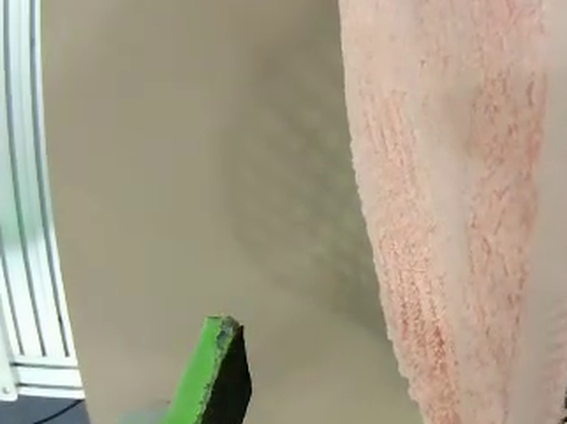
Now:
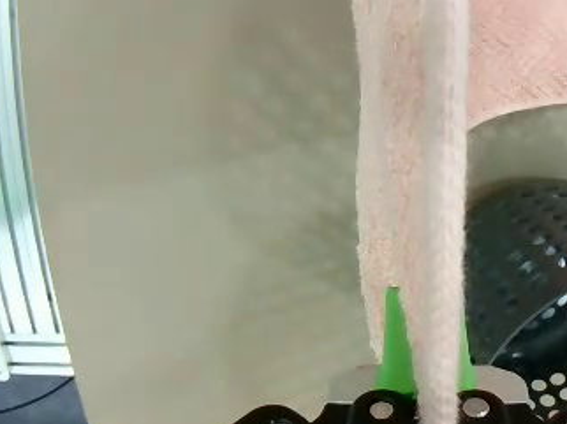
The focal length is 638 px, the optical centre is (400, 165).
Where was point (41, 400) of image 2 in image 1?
[48, 421]
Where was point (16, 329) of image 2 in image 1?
[26, 351]
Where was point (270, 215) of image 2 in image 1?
[283, 248]
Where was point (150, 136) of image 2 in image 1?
[169, 167]
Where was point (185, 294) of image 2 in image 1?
[198, 322]
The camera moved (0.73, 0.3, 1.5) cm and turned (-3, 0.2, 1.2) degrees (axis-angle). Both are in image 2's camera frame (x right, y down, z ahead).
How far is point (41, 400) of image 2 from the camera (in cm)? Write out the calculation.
Same point in image 1: (48, 421)
Lens distortion: too large to triangulate
Estimated depth ≈ 149.5 cm
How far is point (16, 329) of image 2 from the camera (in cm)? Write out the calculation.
Same point in image 1: (26, 351)
Lens distortion: too large to triangulate
Estimated depth ≈ 62.7 cm
